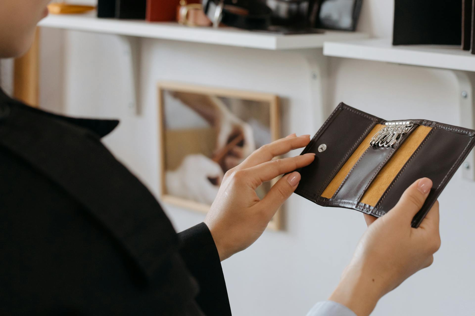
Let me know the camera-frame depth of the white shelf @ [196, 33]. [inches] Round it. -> approximately 66 inches
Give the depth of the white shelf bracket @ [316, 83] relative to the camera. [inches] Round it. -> approximately 69 inches
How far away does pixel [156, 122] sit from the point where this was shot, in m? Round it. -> approximately 2.15 meters
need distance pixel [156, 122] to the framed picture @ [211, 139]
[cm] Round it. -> approximately 22 centimeters
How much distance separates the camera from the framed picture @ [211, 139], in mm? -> approximately 2006 millimeters
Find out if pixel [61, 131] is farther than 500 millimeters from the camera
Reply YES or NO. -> YES
